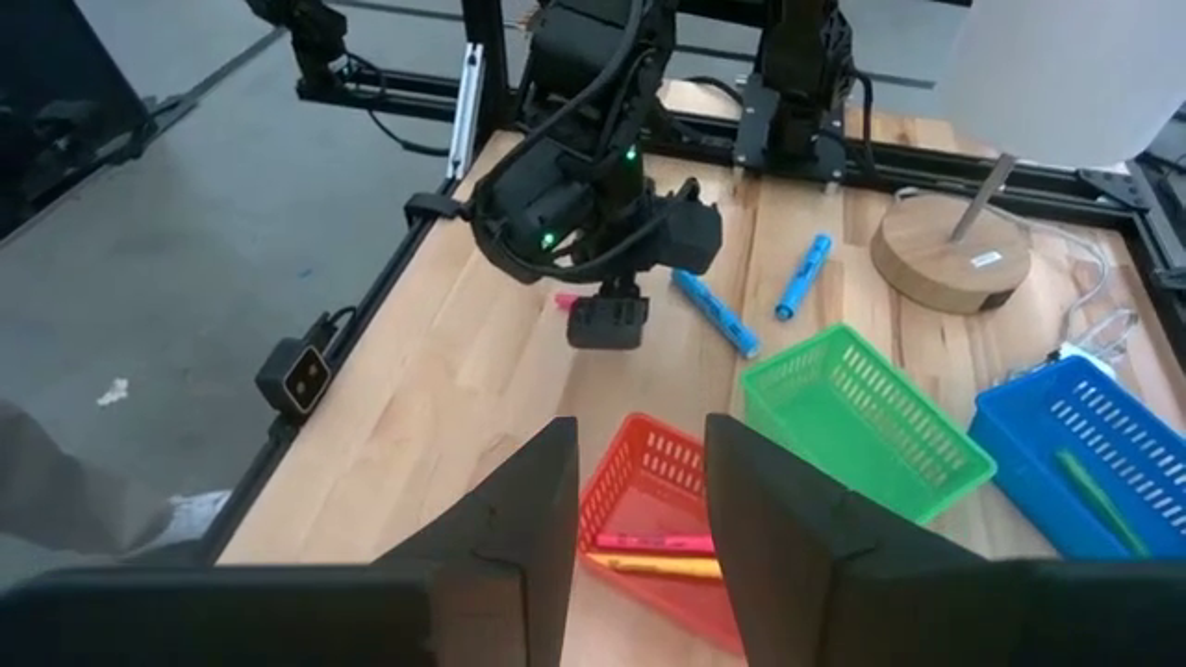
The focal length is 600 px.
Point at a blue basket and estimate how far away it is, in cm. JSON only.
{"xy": [1064, 408], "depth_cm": 48.3}
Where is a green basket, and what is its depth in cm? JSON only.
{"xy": [838, 406], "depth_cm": 50.3}
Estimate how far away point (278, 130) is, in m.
2.219
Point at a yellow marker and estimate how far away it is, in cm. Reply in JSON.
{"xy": [701, 567], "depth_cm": 40.4}
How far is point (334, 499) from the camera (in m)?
0.448
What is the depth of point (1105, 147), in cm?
42.5
